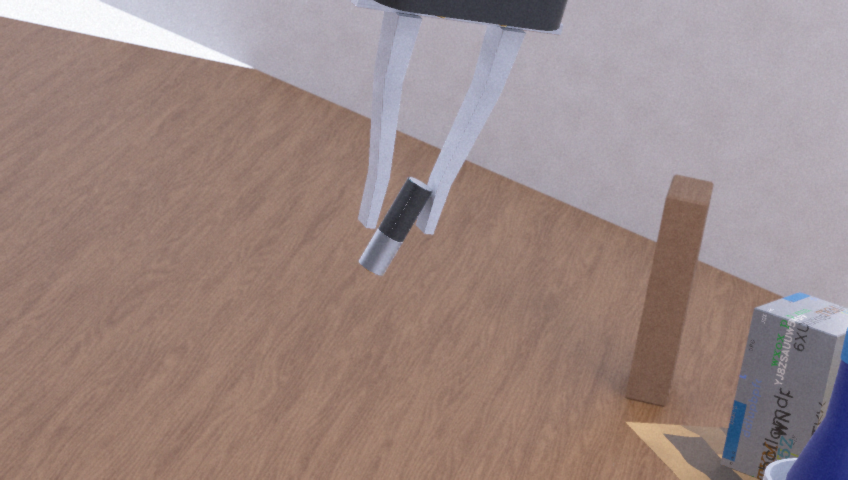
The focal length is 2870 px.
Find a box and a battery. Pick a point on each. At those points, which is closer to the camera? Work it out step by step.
Box: pixel (784, 381), depth: about 201.5 cm
Battery: pixel (395, 226), depth: about 142.3 cm
Depths: 142.3 < 201.5
Closer: battery
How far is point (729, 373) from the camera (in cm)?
494.2
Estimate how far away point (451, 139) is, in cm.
142.3
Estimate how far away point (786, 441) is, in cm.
202.1
